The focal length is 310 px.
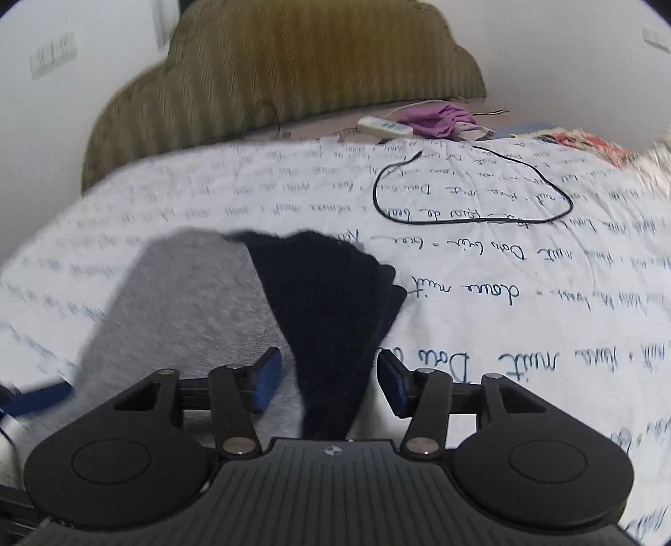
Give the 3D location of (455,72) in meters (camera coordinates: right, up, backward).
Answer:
(0.680, 1.153, -1.349)

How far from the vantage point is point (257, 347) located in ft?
0.539

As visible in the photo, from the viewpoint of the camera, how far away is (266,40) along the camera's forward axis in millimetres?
811

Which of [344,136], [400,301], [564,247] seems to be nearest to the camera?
[400,301]

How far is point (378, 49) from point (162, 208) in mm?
1171

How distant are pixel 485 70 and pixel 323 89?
1.289 meters

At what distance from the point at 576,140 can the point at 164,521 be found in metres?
1.199

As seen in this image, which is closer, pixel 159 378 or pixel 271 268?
pixel 159 378

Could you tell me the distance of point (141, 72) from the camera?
0.679 metres

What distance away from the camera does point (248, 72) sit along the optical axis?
0.848 m

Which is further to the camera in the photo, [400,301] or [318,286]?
[400,301]

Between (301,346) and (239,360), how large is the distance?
35 mm

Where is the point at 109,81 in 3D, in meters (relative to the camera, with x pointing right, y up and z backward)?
(-0.693, 0.623, -0.632)

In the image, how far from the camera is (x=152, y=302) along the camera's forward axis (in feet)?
0.600

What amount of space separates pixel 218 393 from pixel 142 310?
140 mm

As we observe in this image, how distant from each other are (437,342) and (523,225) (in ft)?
0.670

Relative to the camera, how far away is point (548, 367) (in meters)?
0.167

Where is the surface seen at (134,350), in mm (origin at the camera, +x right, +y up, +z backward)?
(-120, -41, -159)

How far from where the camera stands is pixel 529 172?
41.6 cm

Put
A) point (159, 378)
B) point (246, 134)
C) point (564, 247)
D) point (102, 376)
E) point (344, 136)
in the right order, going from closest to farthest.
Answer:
1. point (159, 378)
2. point (102, 376)
3. point (564, 247)
4. point (344, 136)
5. point (246, 134)

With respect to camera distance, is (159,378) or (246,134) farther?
(246,134)

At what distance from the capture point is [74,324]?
240 mm

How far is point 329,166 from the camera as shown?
0.471 metres
